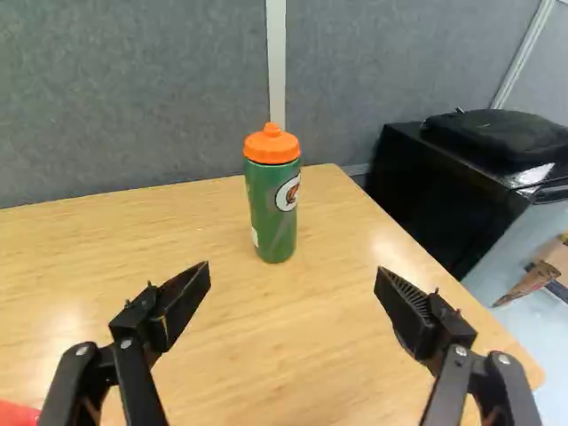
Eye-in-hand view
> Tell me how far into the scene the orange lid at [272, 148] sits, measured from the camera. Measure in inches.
9.7 in
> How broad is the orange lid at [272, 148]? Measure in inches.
2.5 in
